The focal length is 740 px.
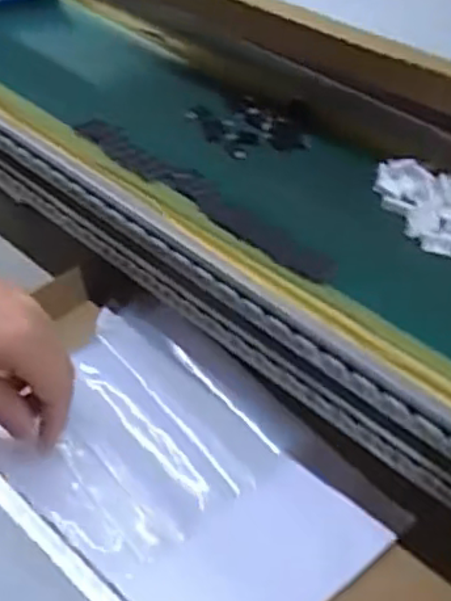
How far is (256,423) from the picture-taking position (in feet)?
1.493

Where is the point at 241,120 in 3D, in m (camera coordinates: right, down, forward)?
(0.012, -0.132, 0.554)

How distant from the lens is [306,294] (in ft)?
1.295

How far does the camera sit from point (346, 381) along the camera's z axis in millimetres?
374

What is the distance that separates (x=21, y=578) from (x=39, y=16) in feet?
1.843

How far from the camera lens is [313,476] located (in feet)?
1.429

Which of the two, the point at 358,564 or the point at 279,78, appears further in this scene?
the point at 279,78

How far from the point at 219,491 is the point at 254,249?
0.140m

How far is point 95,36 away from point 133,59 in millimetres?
61

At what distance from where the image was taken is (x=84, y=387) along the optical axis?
1.538ft

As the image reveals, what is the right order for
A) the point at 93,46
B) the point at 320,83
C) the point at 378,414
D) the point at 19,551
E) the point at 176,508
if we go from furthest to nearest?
the point at 93,46
the point at 320,83
the point at 176,508
the point at 378,414
the point at 19,551

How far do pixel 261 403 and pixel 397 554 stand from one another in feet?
0.404

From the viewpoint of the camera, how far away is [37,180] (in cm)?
52.0

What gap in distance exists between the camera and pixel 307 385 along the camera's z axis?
400 mm

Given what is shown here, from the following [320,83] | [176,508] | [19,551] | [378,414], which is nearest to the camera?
[19,551]

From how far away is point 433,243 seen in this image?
450 mm

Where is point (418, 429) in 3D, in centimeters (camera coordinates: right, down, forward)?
(9.5, 6.4, 35.8)

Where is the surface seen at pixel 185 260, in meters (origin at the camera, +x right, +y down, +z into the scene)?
(-0.023, -0.023, 0.436)

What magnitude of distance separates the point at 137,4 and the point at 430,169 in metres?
0.325

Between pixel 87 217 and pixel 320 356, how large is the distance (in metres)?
0.198

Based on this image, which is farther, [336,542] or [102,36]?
[102,36]

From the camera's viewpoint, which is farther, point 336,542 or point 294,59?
point 294,59

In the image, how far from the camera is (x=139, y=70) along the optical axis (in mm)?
612
